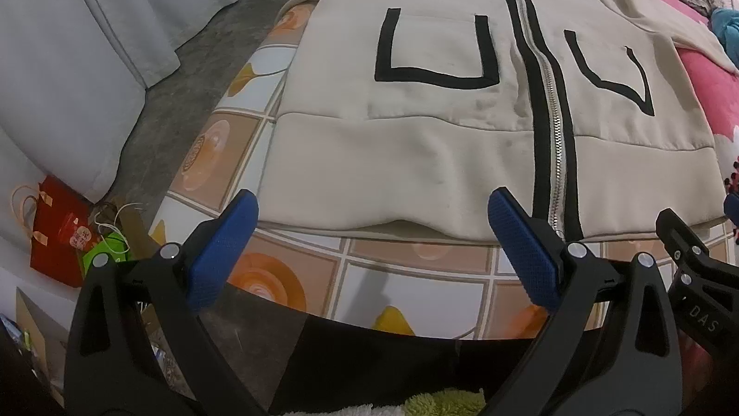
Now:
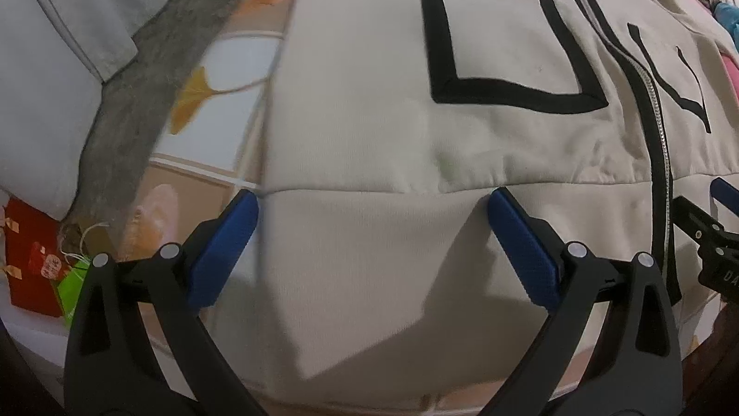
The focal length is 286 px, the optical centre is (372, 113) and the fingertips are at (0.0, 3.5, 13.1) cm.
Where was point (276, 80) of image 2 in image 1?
[290, 69]
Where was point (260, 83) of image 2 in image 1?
[282, 71]
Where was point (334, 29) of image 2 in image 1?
[325, 43]
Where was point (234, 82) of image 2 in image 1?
[268, 71]
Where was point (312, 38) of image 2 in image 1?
[312, 48]
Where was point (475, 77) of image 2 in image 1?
[401, 67]
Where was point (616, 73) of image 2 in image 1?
[518, 64]
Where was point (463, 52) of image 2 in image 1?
[397, 54]
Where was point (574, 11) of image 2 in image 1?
[500, 25]
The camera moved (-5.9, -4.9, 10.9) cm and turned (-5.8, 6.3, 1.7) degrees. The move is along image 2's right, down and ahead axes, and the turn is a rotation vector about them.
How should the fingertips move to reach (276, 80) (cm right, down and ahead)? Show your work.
Match in image 1: (290, 69)
Lens distortion: small
With the camera's turn undone = (290, 69) rotated by (5.8, -6.3, -1.7) degrees = (251, 39)
Disparity in y = 39 − 80 = -41 px
Pixels from centre = 39 − 113 = -74 px
Depth = (focal length × move down − pixels from centre × move ahead) / disparity = (286 × (-4.9) − (-74) × 10.9) / (-41) = (-1401.4 − (-806.6)) / (-41) = -594.8 / (-41) = 14.5 cm
Right of the camera ≈ -5.1 cm
Down from the camera ≈ -1.8 cm
From the fingertips = (right, down, depth) − fingertips = (-5.1, -1.8, 14.5) − (0.0, 3.5, 13.1) = (-5.1, -5.3, 1.4) cm
Between the fingers? no
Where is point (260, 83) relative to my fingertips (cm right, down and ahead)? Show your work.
Match in image 1: (282, 71)
Lens distortion: small
With the camera's turn undone = (282, 71) rotated by (5.8, -6.3, -1.7) degrees = (242, 42)
Disparity in y = 42 − 83 = -41 px
Pixels from centre = 42 − 113 = -71 px
Depth = (focal length × move down − pixels from centre × move ahead) / disparity = (286 × (-4.9) − (-71) × 10.9) / (-41) = (-1401.4 − (-773.9)) / (-41) = -627.5 / (-41) = 15.3 cm
Right of the camera ≈ -6.4 cm
Down from the camera ≈ -1.7 cm
From the fingertips = (right, down, depth) − fingertips = (-6.4, -1.7, 15.3) − (0.0, 3.5, 13.1) = (-6.4, -5.2, 2.2) cm
Between the fingers? no
